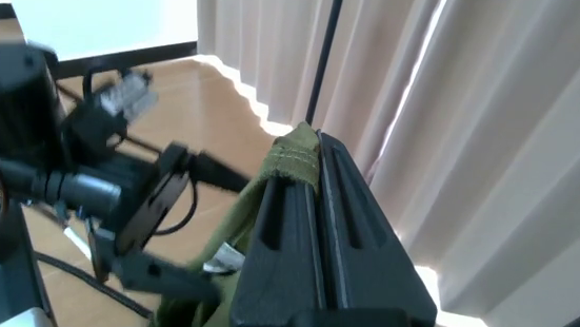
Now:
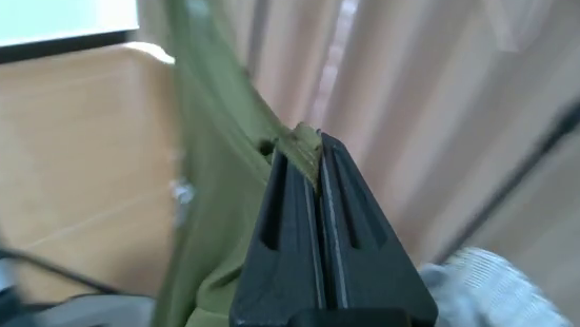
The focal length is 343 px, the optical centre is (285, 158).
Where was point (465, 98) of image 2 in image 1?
out of view
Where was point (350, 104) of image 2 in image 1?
[430, 129]
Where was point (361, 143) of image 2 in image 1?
[441, 174]
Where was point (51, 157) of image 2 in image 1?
hidden
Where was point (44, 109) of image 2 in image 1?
hidden
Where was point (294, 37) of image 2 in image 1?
[368, 52]
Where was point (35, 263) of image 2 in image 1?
[92, 276]
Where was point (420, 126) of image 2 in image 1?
[521, 160]
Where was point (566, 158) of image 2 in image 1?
out of view
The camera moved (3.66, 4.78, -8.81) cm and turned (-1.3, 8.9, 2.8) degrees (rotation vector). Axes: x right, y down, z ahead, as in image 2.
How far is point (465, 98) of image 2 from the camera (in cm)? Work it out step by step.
Match in image 1: out of view, so can't triangulate
Depth by eye ≈ 77.1 cm
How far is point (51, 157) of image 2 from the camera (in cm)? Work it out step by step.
Match in image 1: hidden, so can't triangulate
Depth by eye ≈ 126.3 cm
